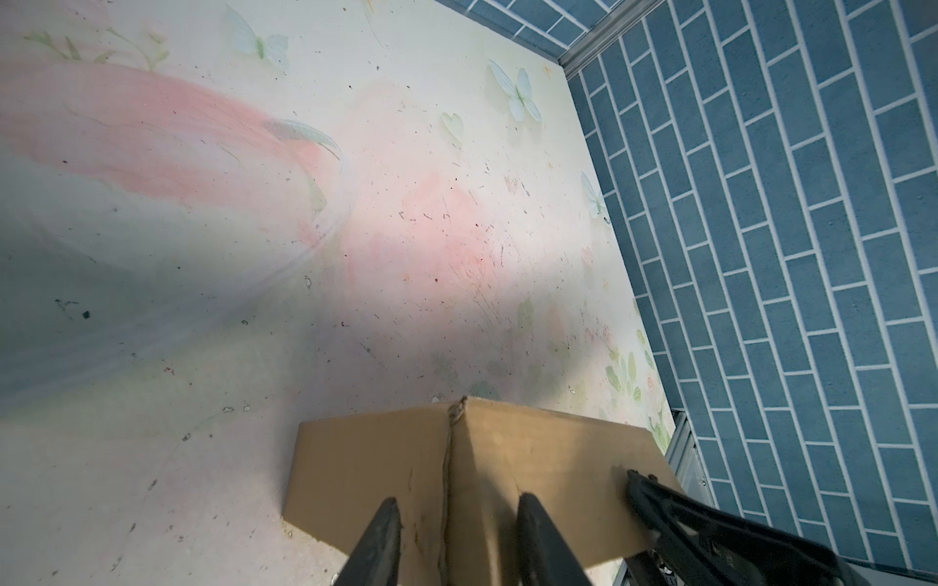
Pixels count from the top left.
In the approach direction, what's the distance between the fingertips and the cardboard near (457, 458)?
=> About 0.005 metres
